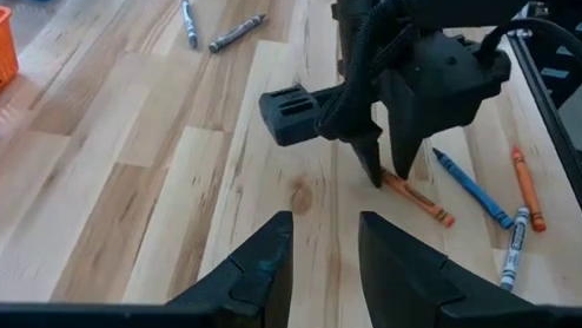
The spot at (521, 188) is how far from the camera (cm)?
34.1
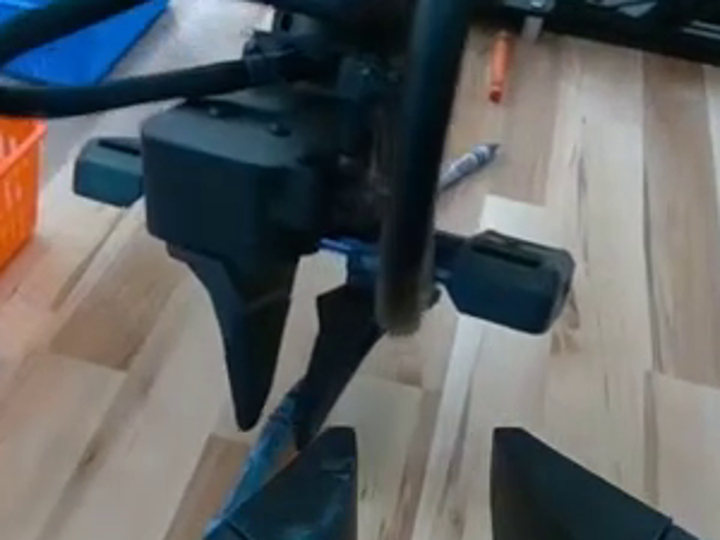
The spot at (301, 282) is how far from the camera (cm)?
37.8
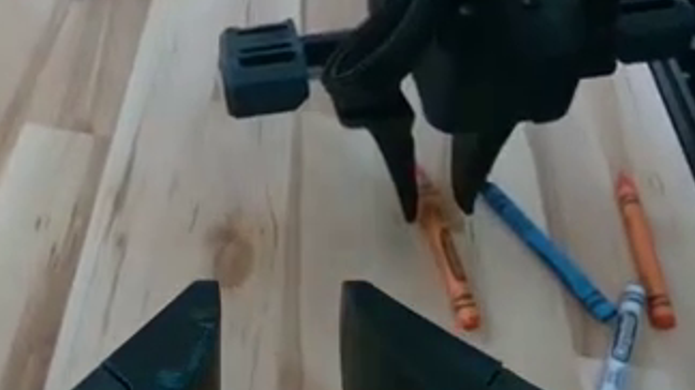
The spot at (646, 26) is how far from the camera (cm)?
28.3
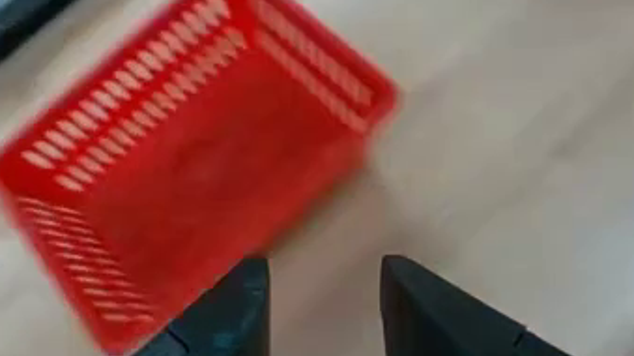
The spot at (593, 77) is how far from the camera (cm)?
29.3
